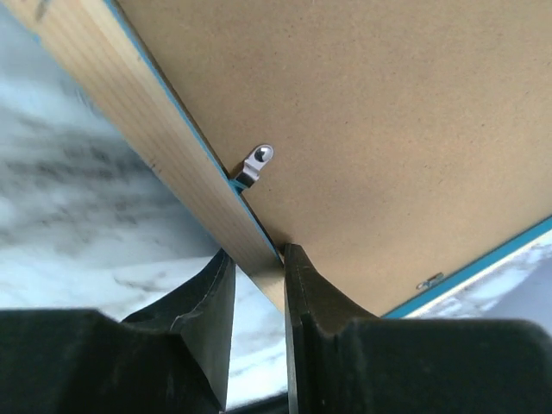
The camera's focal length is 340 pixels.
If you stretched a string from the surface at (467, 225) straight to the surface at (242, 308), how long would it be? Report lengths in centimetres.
around 15.4 cm

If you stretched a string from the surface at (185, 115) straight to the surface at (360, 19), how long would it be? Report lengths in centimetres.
around 5.9 cm

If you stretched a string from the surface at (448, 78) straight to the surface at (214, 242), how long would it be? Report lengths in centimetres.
around 11.5 cm

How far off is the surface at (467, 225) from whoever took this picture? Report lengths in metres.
around 0.221 m

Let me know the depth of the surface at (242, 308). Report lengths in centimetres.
around 19.2 cm

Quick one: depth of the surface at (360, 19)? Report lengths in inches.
around 3.9 in

